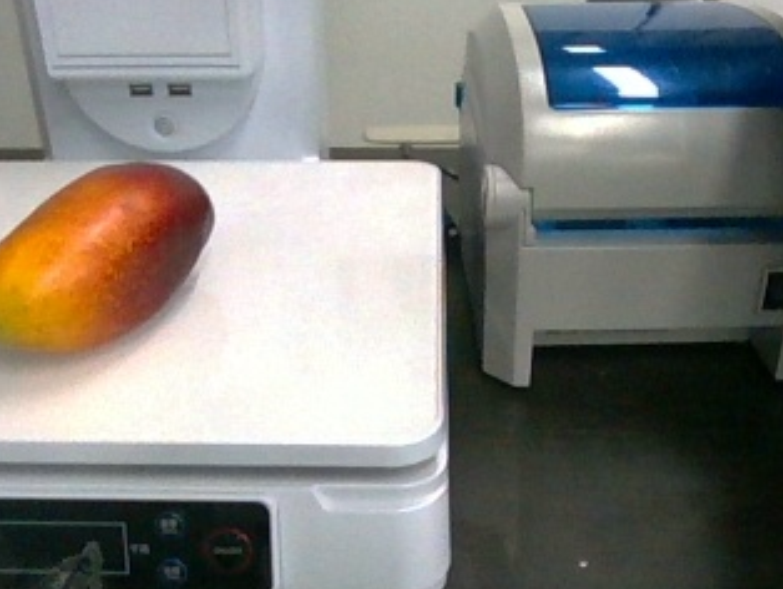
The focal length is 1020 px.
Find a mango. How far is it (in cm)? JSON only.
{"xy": [103, 253], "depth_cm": 37.5}
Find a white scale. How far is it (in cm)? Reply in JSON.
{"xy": [165, 457], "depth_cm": 34.7}
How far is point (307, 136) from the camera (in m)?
0.67
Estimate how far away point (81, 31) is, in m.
0.59
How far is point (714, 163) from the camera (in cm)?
48.1
